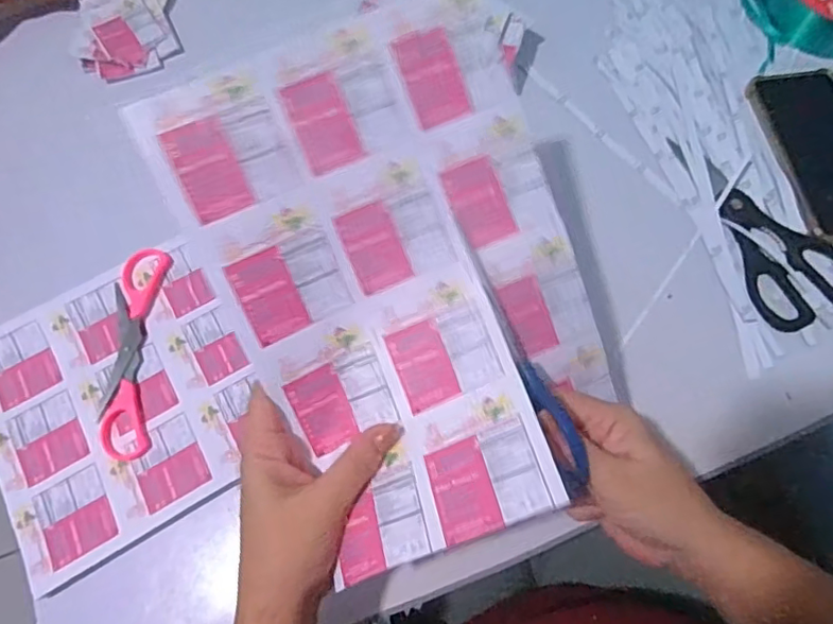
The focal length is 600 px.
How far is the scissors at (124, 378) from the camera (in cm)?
47.2
